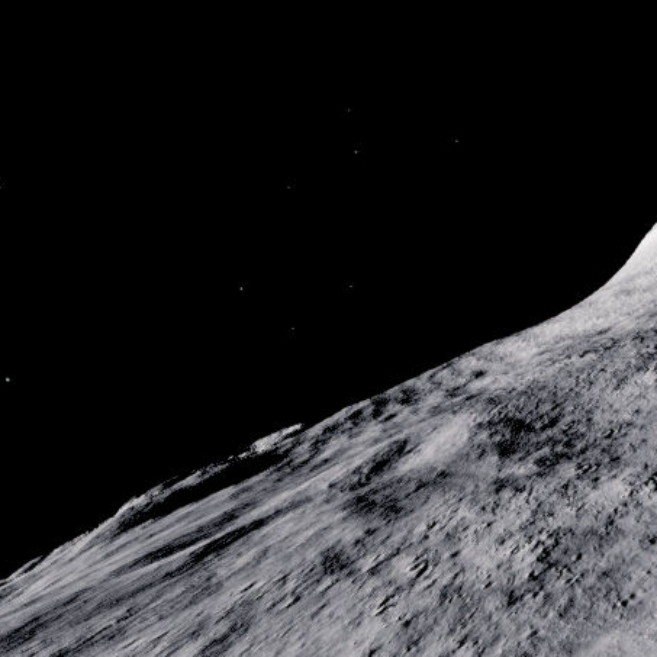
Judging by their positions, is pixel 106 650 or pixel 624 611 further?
pixel 106 650

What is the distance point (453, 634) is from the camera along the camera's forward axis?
13.1m

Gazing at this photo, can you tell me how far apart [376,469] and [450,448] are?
46.6 feet

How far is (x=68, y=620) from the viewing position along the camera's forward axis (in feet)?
150

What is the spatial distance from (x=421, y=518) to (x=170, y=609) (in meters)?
19.8

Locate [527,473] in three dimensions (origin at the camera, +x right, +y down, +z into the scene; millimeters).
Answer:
(12801, 9368, 29572)

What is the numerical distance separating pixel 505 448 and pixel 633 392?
12640 millimetres

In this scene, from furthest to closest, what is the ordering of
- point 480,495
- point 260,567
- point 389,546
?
point 260,567, point 480,495, point 389,546

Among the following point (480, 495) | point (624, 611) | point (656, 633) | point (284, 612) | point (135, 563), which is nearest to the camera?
point (656, 633)

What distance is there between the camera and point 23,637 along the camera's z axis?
150 feet

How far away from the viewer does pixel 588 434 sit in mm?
34127

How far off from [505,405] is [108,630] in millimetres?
48115

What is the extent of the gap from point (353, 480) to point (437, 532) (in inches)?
1492

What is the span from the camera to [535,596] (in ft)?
43.1

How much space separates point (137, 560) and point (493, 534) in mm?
77795

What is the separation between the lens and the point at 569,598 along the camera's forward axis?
12125 millimetres

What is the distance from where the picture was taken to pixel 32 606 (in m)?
70.6

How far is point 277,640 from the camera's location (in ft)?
64.4

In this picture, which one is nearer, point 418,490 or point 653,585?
point 653,585

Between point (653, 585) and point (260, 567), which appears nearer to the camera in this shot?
point (653, 585)

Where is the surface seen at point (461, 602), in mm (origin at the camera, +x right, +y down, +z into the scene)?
(4344, 8882, 15063)

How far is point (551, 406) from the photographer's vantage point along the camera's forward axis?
159ft

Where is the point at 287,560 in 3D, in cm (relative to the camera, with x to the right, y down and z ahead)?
(-280, 1658, 3352)
